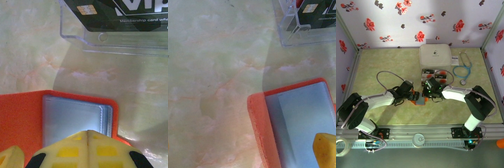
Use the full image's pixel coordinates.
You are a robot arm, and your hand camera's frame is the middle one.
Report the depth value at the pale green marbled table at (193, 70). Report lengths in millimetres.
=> 126 millimetres
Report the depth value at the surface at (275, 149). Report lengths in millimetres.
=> 122 millimetres
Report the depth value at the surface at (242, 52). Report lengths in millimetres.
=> 140 millimetres
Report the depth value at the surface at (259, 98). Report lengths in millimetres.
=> 129 millimetres
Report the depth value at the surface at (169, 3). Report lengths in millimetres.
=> 129 millimetres
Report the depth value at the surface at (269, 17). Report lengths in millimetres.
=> 153 millimetres
